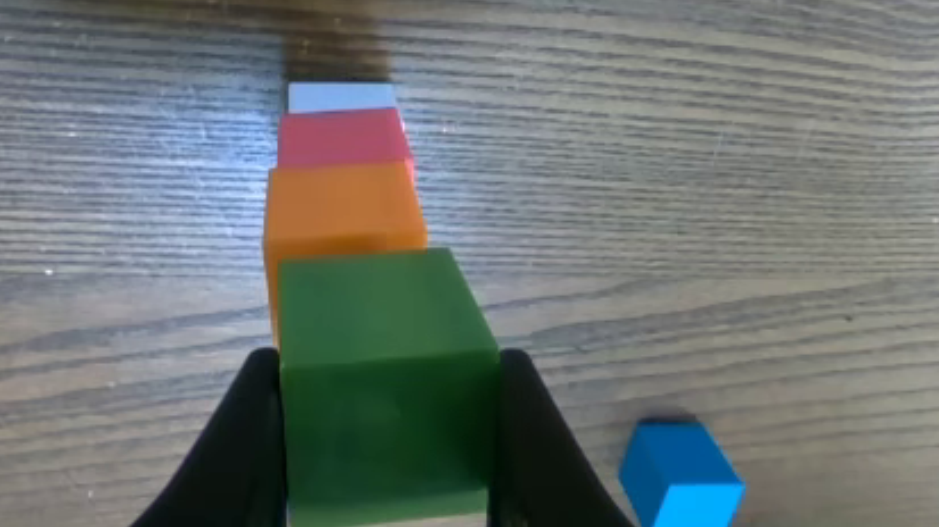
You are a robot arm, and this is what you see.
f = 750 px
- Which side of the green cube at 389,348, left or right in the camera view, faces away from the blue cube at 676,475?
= left
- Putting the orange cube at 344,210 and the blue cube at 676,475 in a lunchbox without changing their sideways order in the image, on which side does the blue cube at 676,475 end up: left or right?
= right
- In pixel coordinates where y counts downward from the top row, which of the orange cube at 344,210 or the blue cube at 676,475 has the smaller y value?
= the orange cube
